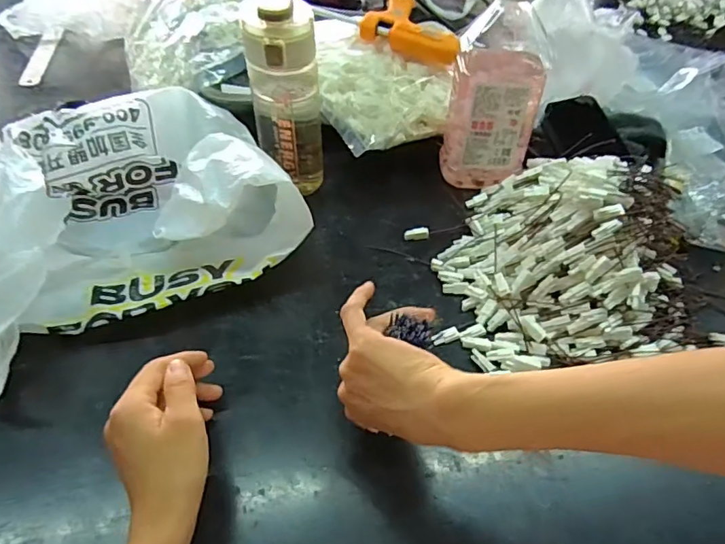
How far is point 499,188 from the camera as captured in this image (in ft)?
1.939

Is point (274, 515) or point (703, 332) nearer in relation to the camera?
point (274, 515)

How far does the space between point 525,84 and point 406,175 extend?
0.559 feet

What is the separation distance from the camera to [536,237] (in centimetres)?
48.7

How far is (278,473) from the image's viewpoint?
392 mm

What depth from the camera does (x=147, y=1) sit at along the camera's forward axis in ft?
2.473

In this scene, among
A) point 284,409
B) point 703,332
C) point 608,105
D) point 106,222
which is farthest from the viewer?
point 608,105

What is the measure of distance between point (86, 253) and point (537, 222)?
0.426 m

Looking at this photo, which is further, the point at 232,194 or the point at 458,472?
the point at 232,194

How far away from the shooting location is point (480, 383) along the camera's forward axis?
11.77 inches

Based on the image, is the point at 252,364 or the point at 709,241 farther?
the point at 709,241

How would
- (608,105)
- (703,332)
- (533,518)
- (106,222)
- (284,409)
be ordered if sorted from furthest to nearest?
1. (608,105)
2. (106,222)
3. (703,332)
4. (284,409)
5. (533,518)

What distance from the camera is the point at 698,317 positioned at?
49.6 cm

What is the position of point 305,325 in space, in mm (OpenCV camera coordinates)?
(-52, 50, 484)

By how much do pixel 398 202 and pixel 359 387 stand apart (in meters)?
0.318

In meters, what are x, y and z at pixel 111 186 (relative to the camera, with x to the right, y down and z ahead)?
(-0.249, -0.084, 0.543)

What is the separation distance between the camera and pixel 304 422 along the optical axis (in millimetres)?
417

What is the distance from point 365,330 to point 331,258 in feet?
0.691

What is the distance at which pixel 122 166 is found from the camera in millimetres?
530

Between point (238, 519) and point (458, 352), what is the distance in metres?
0.226

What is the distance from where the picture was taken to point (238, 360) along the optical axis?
0.457 metres

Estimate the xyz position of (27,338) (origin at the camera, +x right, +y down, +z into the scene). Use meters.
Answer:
(-0.280, 0.057, 0.455)

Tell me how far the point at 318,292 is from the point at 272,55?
0.716ft
